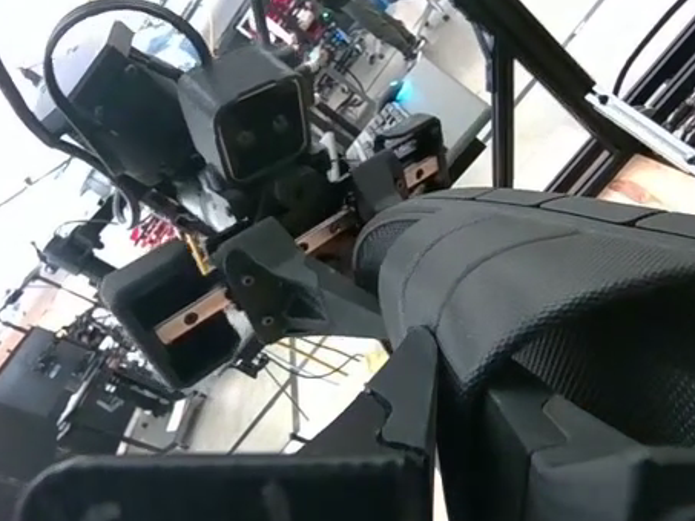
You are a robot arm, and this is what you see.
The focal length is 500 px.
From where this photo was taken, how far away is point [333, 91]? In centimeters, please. I'd estimate 440.4 centimeters.
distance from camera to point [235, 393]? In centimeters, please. Approximately 394.2 centimeters.
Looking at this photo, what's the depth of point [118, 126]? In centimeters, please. I'd estimate 24.9 centimeters.
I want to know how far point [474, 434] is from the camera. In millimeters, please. Around 77 millimeters.
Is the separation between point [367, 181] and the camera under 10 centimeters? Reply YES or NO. NO
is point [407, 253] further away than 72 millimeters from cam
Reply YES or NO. YES
